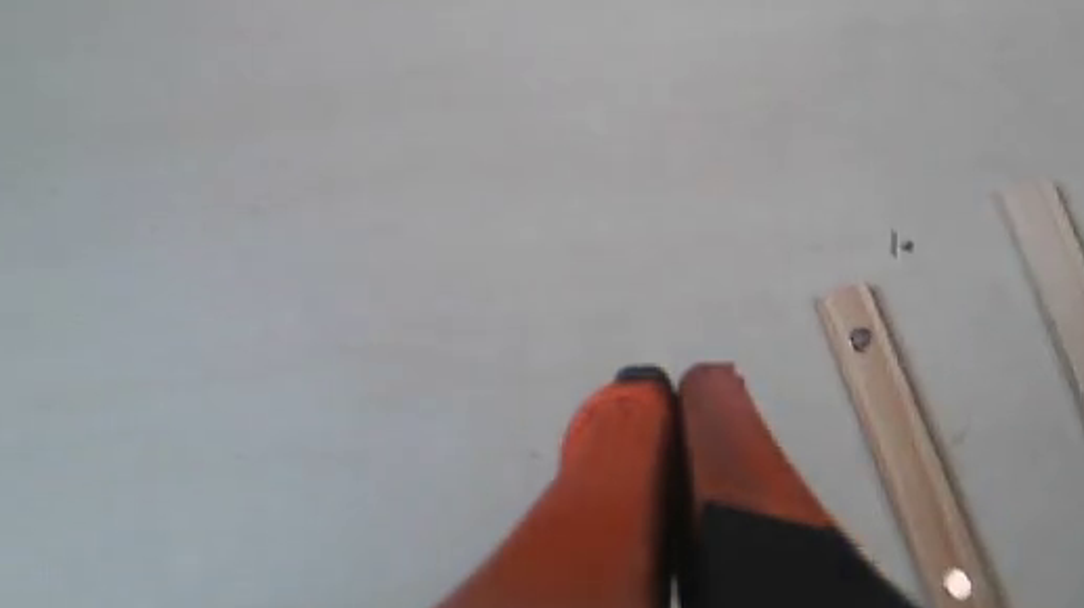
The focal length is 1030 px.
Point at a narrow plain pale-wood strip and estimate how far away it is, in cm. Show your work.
Pixel: (957, 577)
Edges: (882, 480), (941, 456)
Size in the image = sqrt((941 - 882)**2 + (480 - 456)**2) = 64 px
True size ~ 1.9 cm
Depth = focal length * true size / size in the image = 1030 * 1.9 / 64 = 30.6 cm
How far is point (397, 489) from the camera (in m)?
0.31
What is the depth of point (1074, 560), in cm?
30.9
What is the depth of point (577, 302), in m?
0.33
